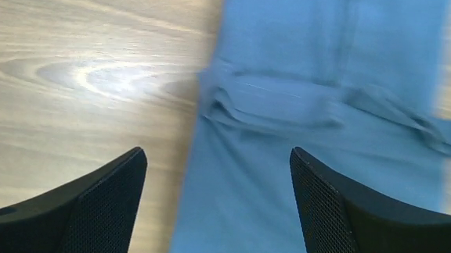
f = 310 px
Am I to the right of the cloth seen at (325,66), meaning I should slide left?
no

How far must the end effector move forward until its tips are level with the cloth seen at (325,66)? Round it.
13cm

